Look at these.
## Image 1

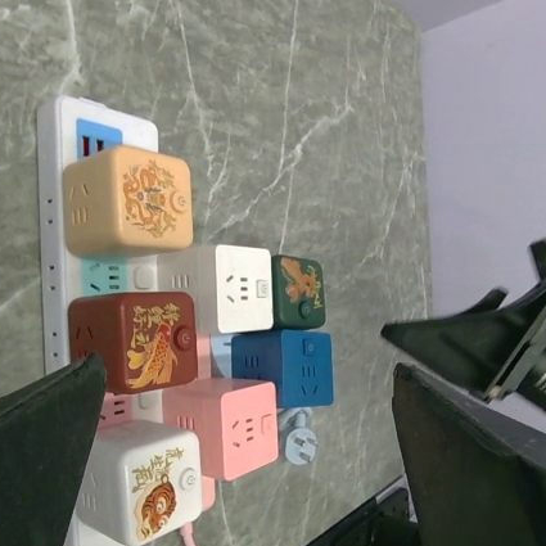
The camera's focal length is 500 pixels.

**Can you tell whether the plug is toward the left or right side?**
left

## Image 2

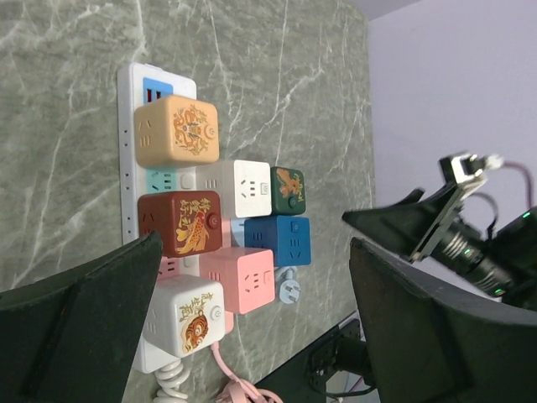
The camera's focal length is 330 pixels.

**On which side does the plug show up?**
left

